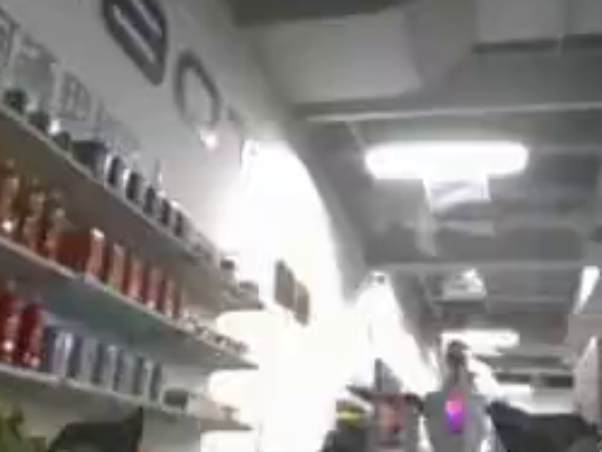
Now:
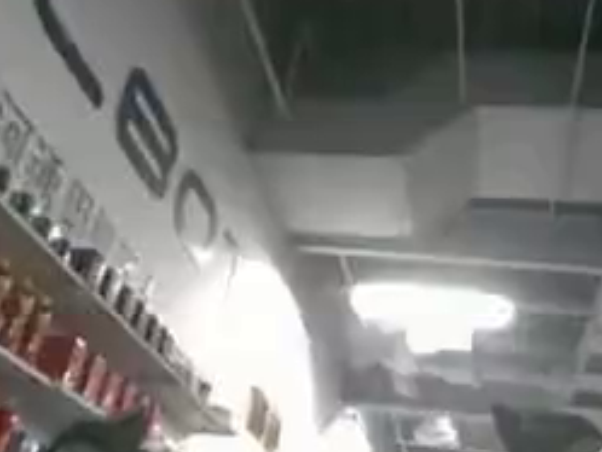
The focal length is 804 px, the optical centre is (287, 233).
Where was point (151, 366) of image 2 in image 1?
[171, 250]
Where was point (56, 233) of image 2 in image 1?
[56, 127]
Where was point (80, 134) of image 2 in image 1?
[66, 25]
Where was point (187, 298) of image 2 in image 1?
[199, 179]
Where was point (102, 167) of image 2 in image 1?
[94, 58]
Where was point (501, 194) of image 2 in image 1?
[506, 36]
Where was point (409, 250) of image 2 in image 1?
[418, 107]
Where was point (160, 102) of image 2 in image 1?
out of view
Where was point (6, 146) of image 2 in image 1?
out of view
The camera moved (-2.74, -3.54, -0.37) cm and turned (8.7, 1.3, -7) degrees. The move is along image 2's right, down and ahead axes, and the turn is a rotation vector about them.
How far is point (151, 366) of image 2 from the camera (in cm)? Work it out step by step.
In image 1: (171, 250)
Lens distortion: small
Corrected for the turn = (171, 250) rotated by (-8.7, -1.3, 7) degrees = (142, 358)
Parallax in x = 142 - 151 = -9 px, too small to triangulate
Estimated depth ≈ 305.5 cm
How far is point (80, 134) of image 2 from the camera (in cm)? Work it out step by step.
In image 1: (66, 25)
Lens distortion: small
Corrected for the turn = (66, 25) rotated by (-8.7, -1.3, 7) degrees = (72, 125)
Parallax in y = 125 - 134 = -9 px, too small to triangulate
Estimated depth ≈ 301.4 cm
